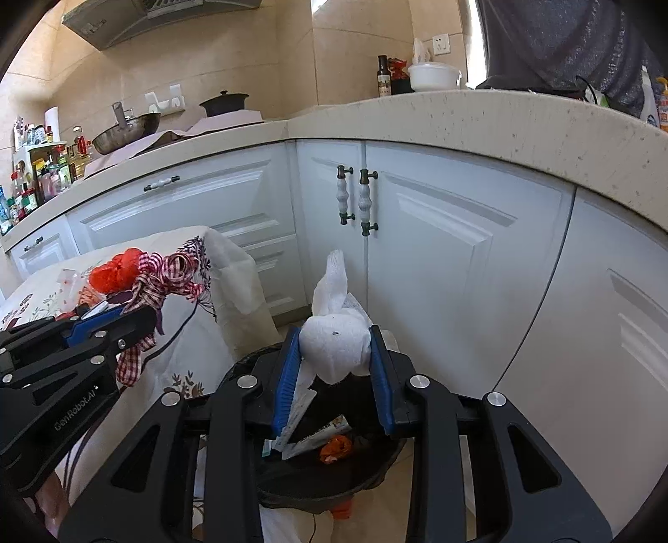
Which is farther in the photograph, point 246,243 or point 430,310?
point 246,243

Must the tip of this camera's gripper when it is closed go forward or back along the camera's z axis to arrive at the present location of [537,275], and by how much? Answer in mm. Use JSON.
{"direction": "forward", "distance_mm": 60}

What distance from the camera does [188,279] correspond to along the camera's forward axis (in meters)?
0.141

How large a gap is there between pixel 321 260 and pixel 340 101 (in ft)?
1.821

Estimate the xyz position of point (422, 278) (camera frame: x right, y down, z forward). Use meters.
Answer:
(0.129, 0.013, 0.364)

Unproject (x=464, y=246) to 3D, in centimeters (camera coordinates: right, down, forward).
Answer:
(15.2, -2.7, 27.3)

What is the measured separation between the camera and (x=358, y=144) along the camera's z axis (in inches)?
16.01

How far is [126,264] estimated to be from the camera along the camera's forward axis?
0.243 meters

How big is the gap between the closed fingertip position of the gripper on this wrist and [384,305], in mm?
381

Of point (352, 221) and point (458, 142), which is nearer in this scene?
point (458, 142)

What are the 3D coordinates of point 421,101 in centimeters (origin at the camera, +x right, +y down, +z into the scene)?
(9.2, -17.6, 21.8)

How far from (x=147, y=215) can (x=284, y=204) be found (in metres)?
0.442

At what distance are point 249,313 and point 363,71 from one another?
883 mm

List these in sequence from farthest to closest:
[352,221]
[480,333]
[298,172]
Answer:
[298,172], [352,221], [480,333]

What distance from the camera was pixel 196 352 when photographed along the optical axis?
302 millimetres

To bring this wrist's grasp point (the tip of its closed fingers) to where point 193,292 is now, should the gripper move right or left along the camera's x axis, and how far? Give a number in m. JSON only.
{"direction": "left", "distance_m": 0.085}

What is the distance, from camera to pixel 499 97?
13.8 centimetres

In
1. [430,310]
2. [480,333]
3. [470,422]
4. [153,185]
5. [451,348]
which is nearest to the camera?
[470,422]

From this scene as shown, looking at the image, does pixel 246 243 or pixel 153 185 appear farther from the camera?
pixel 246 243

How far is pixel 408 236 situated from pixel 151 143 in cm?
75.2

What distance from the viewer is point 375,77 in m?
0.751

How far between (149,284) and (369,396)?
351mm

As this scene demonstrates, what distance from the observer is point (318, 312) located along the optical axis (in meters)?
0.117

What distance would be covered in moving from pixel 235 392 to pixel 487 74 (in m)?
1.078

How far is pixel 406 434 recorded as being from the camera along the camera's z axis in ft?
0.207

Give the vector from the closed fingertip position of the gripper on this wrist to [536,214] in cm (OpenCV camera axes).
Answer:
(17.9, -8.6, 4.6)

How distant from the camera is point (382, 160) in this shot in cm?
37.1
